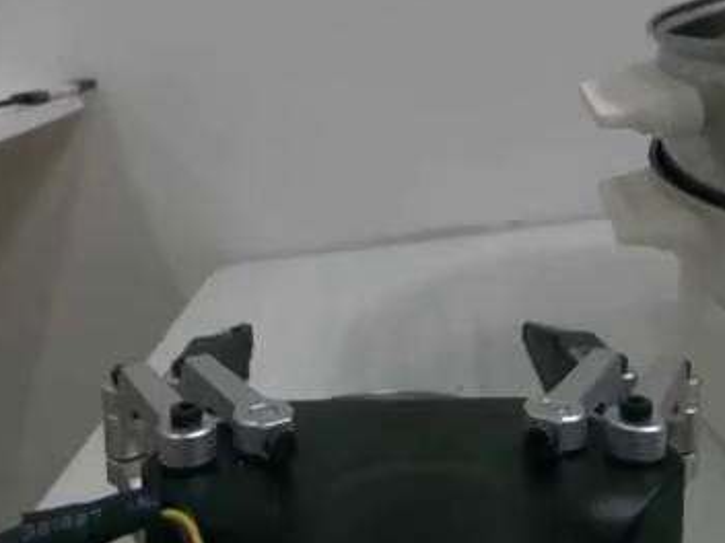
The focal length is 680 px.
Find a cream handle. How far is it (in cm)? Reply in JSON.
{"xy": [639, 101], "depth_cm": 31.0}
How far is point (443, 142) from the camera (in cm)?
68.5
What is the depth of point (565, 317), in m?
0.511
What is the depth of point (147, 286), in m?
0.786
